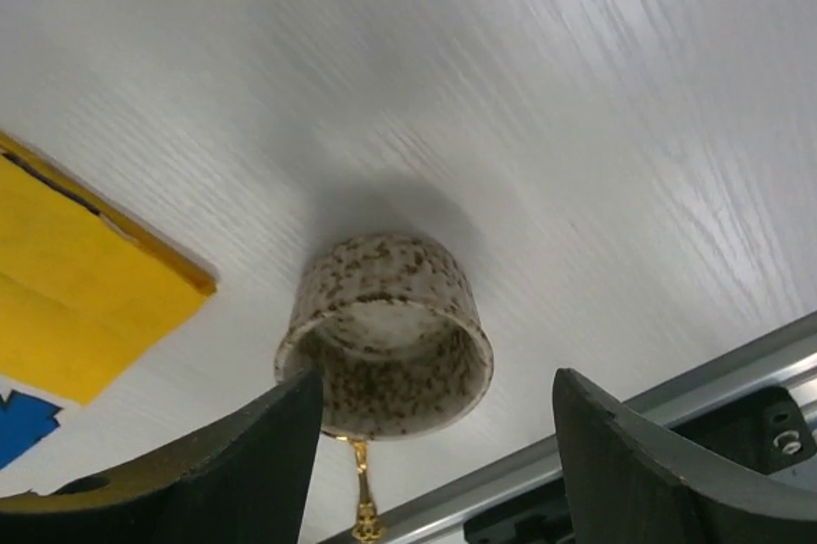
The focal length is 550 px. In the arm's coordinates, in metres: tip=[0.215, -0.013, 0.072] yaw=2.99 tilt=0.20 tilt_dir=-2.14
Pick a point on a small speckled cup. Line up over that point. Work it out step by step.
Small speckled cup: at (386, 316)
Going straight down, the gripper lands at: (429, 304)
Error right in the picture ≈ -0.016 m
Error up in the picture ≈ -0.030 m
Picture right, in the arm's axes = (cos(yaw), sin(yaw)) = (cos(2.99), sin(2.99)) = (-0.989, 0.151)
Picture up, in the arm's axes = (-sin(yaw), cos(yaw)) = (-0.151, -0.989)
Move = error right * picture right + error up * picture up = -0.016 * (-0.989, 0.151) + (-0.030) * (-0.151, -0.989) = (0.020, 0.027) m
New position = tip + move = (0.215, -0.013) + (0.020, 0.027) = (0.235, 0.014) m
Length of the move = sqrt(0.020^2 + 0.027^2) = 0.034 m
Lined up already (within 0.02 m)? 0.034 >= 0.02, so no
